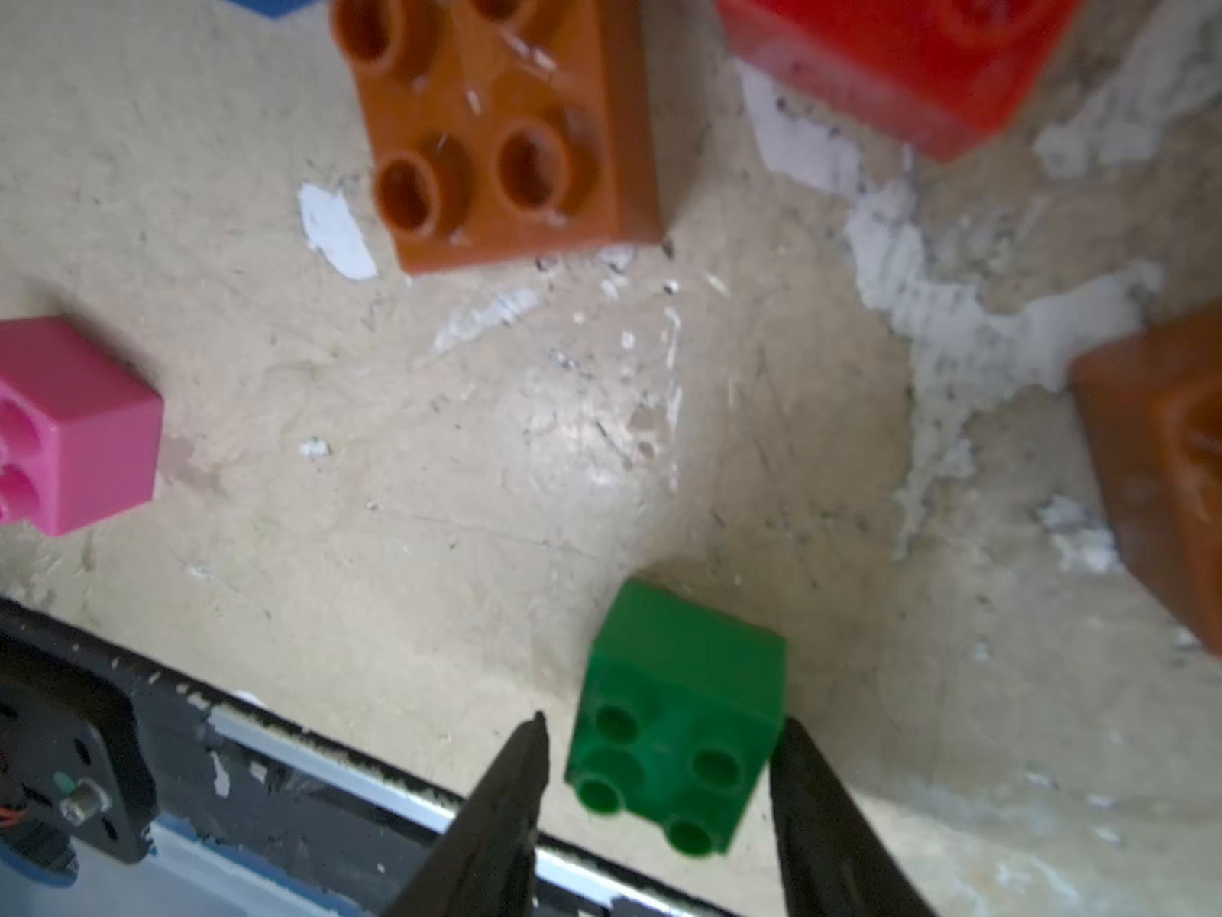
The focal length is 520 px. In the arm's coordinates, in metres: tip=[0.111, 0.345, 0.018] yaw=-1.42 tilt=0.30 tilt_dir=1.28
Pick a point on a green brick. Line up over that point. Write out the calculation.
Green brick: at (677, 716)
Where the gripper would land: (657, 751)
Gap right in the picture ≈ 0.006 m
Gap up in the picture ≈ 0.016 m
Picture right, in the arm's axes = (cos(yaw), sin(yaw)) = (cos(-1.42), sin(-1.42)) = (0.150, -0.989)
Picture up, in the arm's axes = (-sin(yaw), cos(yaw)) = (0.989, 0.150)
Move = gap right * picture right + gap up * picture up = 0.006 * (0.150, -0.989) + 0.016 * (0.989, 0.150) = (0.017, -0.004) m
Goal = tip + move = (0.111, 0.345) + (0.017, -0.004) = (0.128, 0.341) m
Distance to move = sqrt(0.017^2 + (-0.004)^2) = 0.017 m
Lined up to begin with (within 0.02 m)? 0.017 < 0.02, so yes
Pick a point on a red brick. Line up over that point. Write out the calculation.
Red brick: at (899, 63)
Where the gripper would land: (657, 751)
Gap right in the picture ≈ 0.027 m
Gap up in the picture ≈ 0.096 m
Picture right, in the arm's axes = (cos(yaw), sin(yaw)) = (cos(-1.42), sin(-1.42)) = (0.150, -0.989)
Picture up, in the arm's axes = (-sin(yaw), cos(yaw)) = (0.989, 0.150)
Move = gap right * picture right + gap up * picture up = 0.027 * (0.150, -0.989) + 0.096 * (0.989, 0.150) = (0.099, -0.012) m
Goal = tip + move = (0.111, 0.345) + (0.099, -0.012) = (0.210, 0.333) m
Distance to move = sqrt(0.099^2 + (-0.012)^2) = 0.100 m
Lined up to begin with (within 0.02 m)? 0.100 >= 0.02, so no
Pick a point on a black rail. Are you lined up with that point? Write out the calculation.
Black rail: at (242, 754)
Where the gripper would land: (657, 751)
Gap right in the picture ≈ -0.135 m
Gap up in the picture ≈ -0.053 m
Picture right, in the arm's axes = (cos(yaw), sin(yaw)) = (cos(-1.42), sin(-1.42)) = (0.150, -0.989)
Picture up, in the arm's axes = (-sin(yaw), cos(yaw)) = (0.989, 0.150)
Move = gap right * picture right + gap up * picture up = -0.135 * (0.150, -0.989) + (-0.053) * (0.989, 0.150) = (-0.073, 0.126) m
Goal = tip + move = (0.111, 0.345) + (-0.073, 0.126) = (0.038, 0.471) m
Distance to move = sqrt((-0.073)^2 + 0.126^2) = 0.146 m
Lined up (within 0.02 m)? 0.146 >= 0.02, so no
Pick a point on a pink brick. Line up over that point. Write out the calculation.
Pink brick: at (51, 429)
Where the gripper would land: (657, 751)
Gap right in the picture ≈ -0.121 m
Gap up in the picture ≈ 0.051 m
Picture right, in the arm's axes = (cos(yaw), sin(yaw)) = (cos(-1.42), sin(-1.42)) = (0.150, -0.989)
Picture up, in the arm's axes = (-sin(yaw), cos(yaw)) = (0.989, 0.150)
Move = gap right * picture right + gap up * picture up = -0.121 * (0.150, -0.989) + 0.051 * (0.989, 0.150) = (0.032, 0.127) m
Goal = tip + move = (0.111, 0.345) + (0.032, 0.127) = (0.143, 0.472) m
Distance to move = sqrt(0.032^2 + 0.127^2) = 0.131 m
Lined up to begin with (within 0.02 m)? 0.131 >= 0.02, so no
